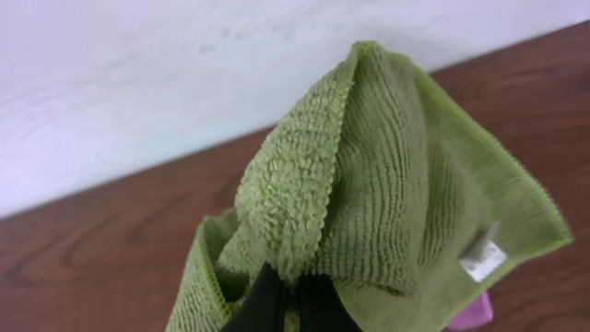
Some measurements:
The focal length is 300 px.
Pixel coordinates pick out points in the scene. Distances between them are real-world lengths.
The direct distance between pixel column 213, row 107 and pixel column 117, row 71 works out to 12.0 centimetres.
Along the camera's viewing axis, pixel column 112, row 252 is 42.3 centimetres out.
Along the camera's viewing axis, pixel column 213, row 107 is 41.5 centimetres out.
The estimated depth of pixel column 181, row 257 from the camera is 39.0 centimetres.
Pixel column 215, row 47 sits 34.8 centimetres from the camera.
Of pixel column 109, row 290 and pixel column 548, row 283, the one with the larger depth is pixel column 109, row 290.
Measured from the camera, pixel column 117, row 71 is 34.8 centimetres away.
